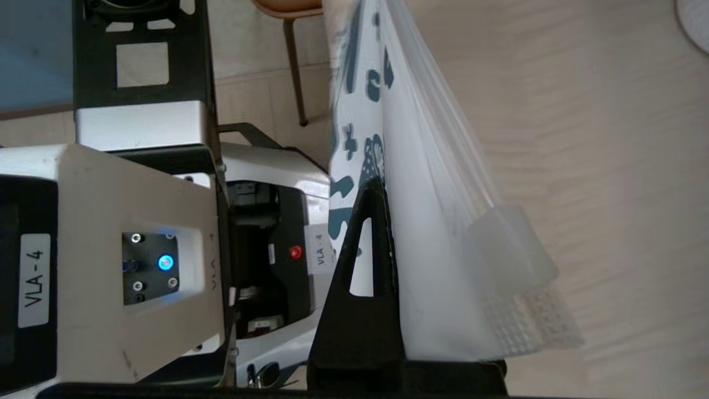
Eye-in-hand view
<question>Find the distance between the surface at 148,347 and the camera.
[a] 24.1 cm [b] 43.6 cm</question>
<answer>[a]</answer>
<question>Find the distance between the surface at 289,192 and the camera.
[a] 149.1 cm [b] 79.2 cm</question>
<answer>[b]</answer>
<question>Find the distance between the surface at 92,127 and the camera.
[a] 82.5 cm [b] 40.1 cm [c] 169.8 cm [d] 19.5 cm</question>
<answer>[b]</answer>
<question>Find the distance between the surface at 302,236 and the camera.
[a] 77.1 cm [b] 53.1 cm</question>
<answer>[a]</answer>
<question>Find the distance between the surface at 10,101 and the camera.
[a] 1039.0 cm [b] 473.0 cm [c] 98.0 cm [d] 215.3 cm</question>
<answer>[c]</answer>
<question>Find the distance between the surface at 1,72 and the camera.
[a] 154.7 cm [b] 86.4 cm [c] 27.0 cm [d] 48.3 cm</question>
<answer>[b]</answer>
